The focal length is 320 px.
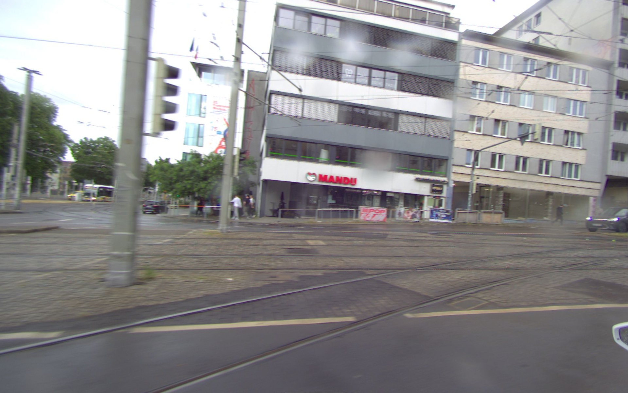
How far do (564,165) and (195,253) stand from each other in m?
33.6

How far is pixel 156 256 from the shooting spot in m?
7.10

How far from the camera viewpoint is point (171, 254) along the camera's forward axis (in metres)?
7.22

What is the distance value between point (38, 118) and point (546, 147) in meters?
86.8

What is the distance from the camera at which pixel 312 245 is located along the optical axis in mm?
9182

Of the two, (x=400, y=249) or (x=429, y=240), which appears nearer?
(x=400, y=249)

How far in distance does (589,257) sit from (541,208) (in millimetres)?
31931

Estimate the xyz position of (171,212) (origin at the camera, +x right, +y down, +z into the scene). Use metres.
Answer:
(-13.17, 1.20, 29.22)

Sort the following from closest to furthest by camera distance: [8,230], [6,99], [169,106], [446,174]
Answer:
[169,106] → [8,230] → [446,174] → [6,99]

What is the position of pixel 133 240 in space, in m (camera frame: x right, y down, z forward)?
(-2.81, 0.61, 4.95)

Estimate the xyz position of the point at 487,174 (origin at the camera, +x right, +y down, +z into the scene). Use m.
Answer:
(14.66, -1.99, 27.54)

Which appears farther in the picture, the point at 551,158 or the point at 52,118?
the point at 52,118

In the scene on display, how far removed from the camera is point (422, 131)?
86.1 feet

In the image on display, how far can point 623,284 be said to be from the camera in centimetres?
596

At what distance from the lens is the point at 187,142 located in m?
34.8

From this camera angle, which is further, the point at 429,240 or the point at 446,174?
the point at 446,174

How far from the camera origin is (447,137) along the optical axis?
2674 cm

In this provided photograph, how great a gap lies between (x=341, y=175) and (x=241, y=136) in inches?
651

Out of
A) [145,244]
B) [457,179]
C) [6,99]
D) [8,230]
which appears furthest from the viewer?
[6,99]

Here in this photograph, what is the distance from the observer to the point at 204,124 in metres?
35.0

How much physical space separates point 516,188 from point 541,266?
28.1 metres

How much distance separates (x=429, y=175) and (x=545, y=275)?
68.4 feet

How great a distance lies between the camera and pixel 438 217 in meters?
23.2
